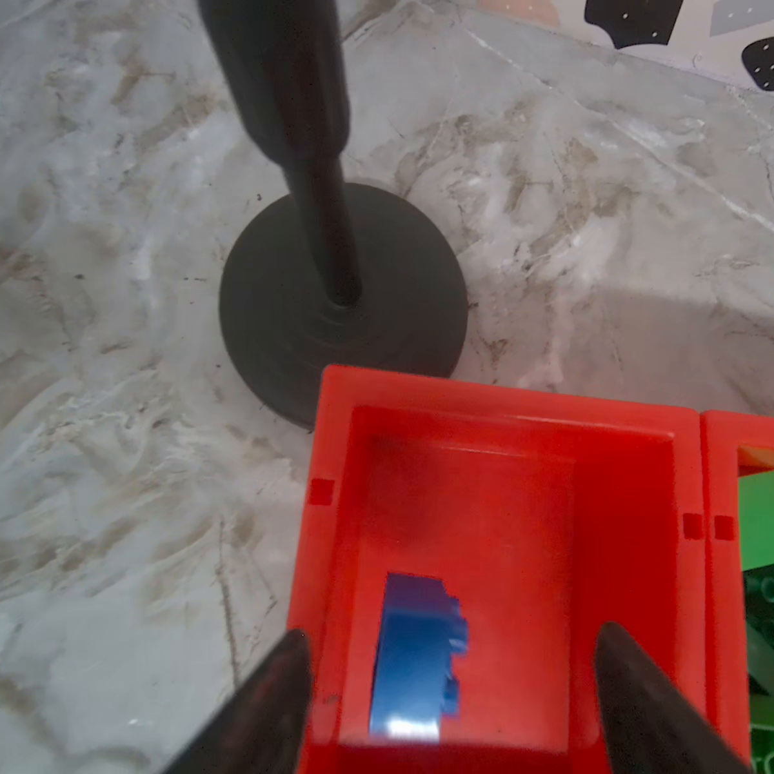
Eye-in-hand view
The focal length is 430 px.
tcp to the black round-based stand at (x=289, y=331) along the approach axis, how far
Answer in millimetres. Just the number. 124
left or right to line up w/ the black round-based stand at (x=289, y=331)? left
Going by the picture from the wrist, should the gripper shift up or shift down to point at the black round-based stand at (x=289, y=331)? up
